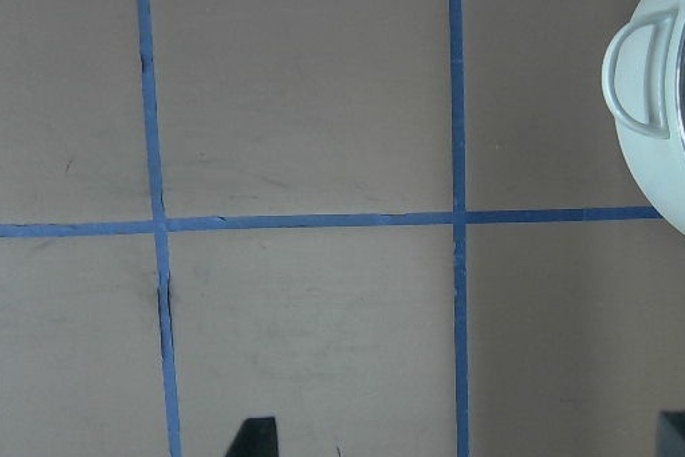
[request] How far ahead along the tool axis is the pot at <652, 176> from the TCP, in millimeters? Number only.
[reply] 269
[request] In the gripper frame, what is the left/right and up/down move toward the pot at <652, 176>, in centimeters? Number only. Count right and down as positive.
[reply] (+15.0, -5.0)
